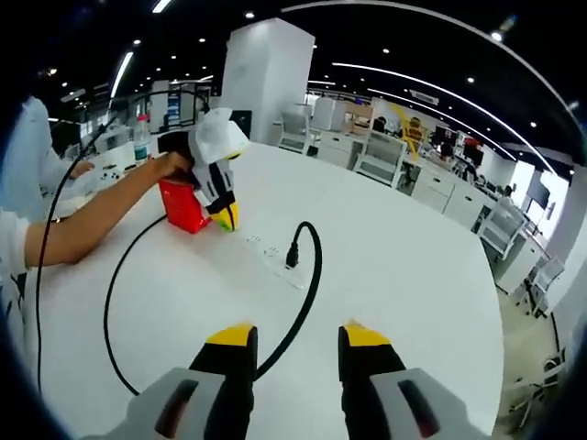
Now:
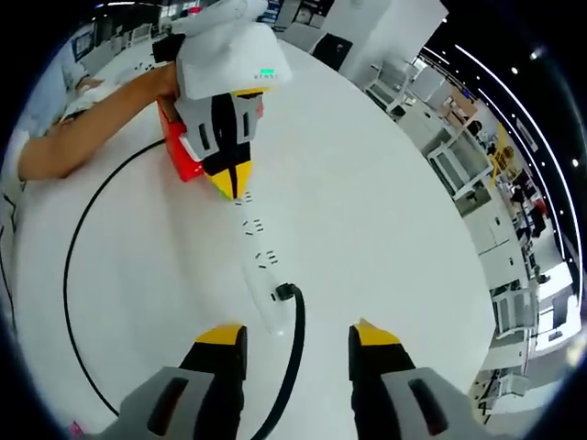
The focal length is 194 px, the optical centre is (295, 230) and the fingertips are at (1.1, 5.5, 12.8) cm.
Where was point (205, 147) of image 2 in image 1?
[212, 195]
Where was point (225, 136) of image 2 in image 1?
[219, 187]
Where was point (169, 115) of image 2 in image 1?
[181, 182]
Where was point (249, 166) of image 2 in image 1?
[237, 203]
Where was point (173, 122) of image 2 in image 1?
[186, 185]
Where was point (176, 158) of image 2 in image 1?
[184, 218]
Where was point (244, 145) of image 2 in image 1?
[230, 192]
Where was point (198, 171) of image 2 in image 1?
[201, 224]
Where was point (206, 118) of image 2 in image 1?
[209, 178]
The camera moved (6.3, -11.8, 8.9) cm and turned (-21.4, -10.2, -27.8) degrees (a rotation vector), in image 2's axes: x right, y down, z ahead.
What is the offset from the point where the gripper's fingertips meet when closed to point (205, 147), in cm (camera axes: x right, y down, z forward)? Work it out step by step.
Same point in image 1: (212, 195)
Lens distortion: large, but it has little effect on this depth
Without the rotation = (212, 195) rotated by (21.4, 10.2, 27.8) degrees = (286, 84)
Parallax in x = 286 - 205 = 81 px
Pixels from centre = 286 - 295 = -9 px
Depth = (focal length * move right - pixels from centre * move ahead) / parallax = (194 * 6.3 - (-9) * 8.9) / 81 = (1222.2 - (-80.1)) / 81 = 1302.3 / 81 = 16.1 cm
Right of the camera: about -8.8 cm
Down from the camera: about -8.1 cm
From the fingertips = (right, down, depth) - fingertips = (-8.8, -8.1, 16.1) - (1.1, 5.5, 12.8) = (-9.9, -13.6, 3.3) cm
Between the fingers? no
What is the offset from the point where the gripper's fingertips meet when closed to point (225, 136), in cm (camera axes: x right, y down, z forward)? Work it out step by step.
Same point in image 1: (219, 187)
Lens distortion: large, but it has little effect on this depth
Without the rotation = (219, 187) rotated by (21.4, 10.2, 27.8) degrees = (296, 77)
Parallax in x = 296 - 225 = 71 px
Pixels from centre = 296 - 295 = 1 px
Depth = (focal length * move right - pixels from centre * move ahead) / parallax = (194 * 6.3 - 1 * 8.9) / 71 = (1222.2 - 8.9) / 71 = 1213.3 / 71 = 17.1 cm
Right of the camera: about -7.1 cm
Down from the camera: about -9.6 cm
From the fingertips = (right, down, depth) - fingertips = (-7.1, -9.6, 17.1) - (1.1, 5.5, 12.8) = (-8.2, -15.1, 4.3) cm
Between the fingers? no
